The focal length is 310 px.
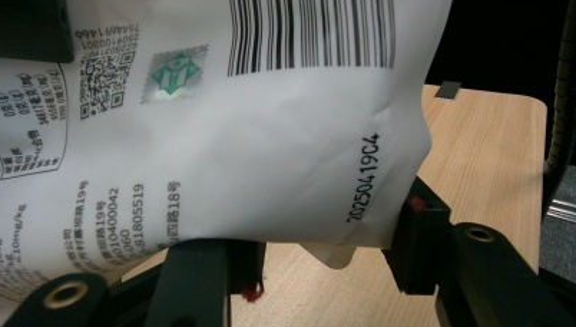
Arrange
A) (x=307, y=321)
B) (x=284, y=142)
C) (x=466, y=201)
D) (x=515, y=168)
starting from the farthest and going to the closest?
(x=515, y=168) > (x=466, y=201) > (x=307, y=321) > (x=284, y=142)

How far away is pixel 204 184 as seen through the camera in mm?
61

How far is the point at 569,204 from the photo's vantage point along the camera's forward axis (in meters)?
0.85

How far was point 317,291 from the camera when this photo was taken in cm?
17.8

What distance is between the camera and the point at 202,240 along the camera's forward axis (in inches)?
2.54

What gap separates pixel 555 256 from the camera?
2.419ft

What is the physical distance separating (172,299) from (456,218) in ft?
0.68

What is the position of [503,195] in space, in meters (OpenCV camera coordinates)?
(0.153, 0.023, 0.218)

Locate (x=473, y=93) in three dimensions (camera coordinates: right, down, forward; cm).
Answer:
(20.6, -7.7, 34.3)

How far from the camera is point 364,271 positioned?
185 millimetres

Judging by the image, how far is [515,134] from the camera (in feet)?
0.90

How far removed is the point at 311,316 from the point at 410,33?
0.15 m

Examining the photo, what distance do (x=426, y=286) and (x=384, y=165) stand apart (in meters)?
0.04

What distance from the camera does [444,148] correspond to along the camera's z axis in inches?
10.69

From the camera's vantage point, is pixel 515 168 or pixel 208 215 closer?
pixel 208 215

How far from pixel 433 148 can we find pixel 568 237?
0.79 m

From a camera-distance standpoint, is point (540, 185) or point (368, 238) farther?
point (540, 185)
